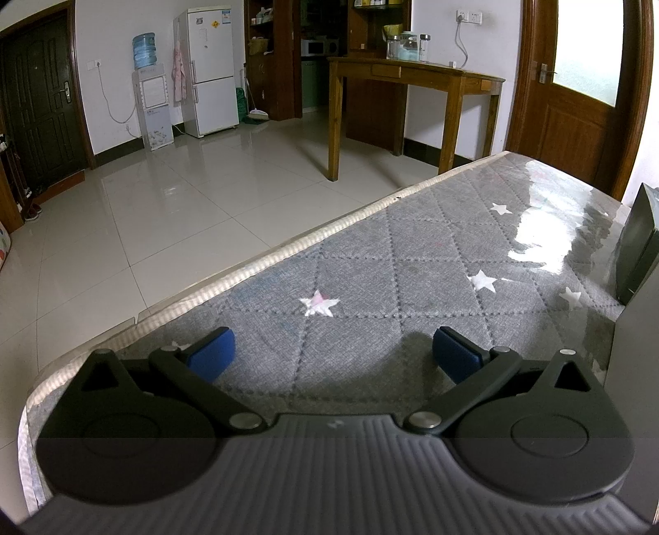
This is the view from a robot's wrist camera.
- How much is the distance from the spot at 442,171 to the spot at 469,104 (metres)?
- Somewhere around 0.80m.
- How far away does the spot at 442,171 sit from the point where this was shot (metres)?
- About 1.37m from the camera.
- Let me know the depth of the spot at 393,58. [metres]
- Around 1.56m.
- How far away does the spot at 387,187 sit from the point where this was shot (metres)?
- About 1.85m from the camera.
